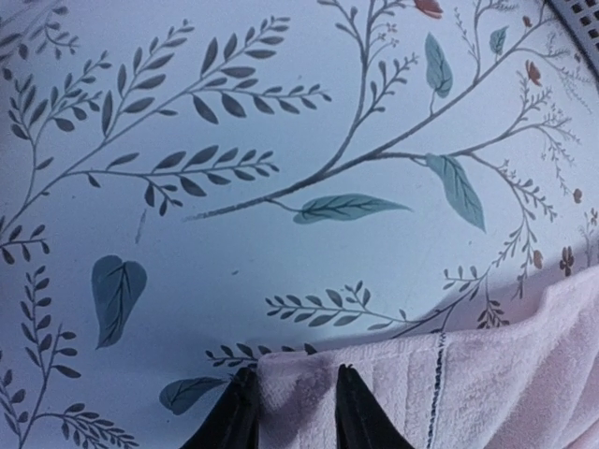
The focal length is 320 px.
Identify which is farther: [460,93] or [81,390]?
[460,93]

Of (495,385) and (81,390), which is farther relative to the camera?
(495,385)

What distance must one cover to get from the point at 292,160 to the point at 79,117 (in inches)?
2.95

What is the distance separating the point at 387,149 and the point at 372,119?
0.012 metres

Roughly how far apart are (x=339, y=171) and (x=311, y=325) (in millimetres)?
51

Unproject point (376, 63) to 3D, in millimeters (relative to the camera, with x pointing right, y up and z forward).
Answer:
(30, 60, 109)

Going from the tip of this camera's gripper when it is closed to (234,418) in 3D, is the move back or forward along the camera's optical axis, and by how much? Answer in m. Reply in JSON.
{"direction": "back", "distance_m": 0.029}

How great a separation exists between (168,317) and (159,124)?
0.061m

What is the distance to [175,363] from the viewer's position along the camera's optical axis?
0.091 meters

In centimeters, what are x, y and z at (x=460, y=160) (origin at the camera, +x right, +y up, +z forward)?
(6.6, 2.4, 11.5)

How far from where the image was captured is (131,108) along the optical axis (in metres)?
0.091

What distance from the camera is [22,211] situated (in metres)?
0.081

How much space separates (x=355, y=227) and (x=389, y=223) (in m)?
0.013

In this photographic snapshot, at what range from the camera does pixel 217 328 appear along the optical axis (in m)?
0.094

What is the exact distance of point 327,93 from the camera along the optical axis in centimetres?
10.4

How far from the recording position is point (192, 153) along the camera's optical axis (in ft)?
0.310

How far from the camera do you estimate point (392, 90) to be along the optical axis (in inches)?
4.32

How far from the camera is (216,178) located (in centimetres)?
9.6

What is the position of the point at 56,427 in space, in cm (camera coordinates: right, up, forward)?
(-9.1, -7.9, 7.9)

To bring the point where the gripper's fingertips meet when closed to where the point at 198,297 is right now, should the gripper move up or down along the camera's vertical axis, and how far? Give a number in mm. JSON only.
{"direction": "up", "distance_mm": 28}

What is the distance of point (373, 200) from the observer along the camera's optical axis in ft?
0.348

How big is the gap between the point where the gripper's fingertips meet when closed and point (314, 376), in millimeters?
7

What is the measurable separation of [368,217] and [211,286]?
0.056 m

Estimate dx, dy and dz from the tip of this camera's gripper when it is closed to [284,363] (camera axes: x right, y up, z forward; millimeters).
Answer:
(-4, 5, 3)
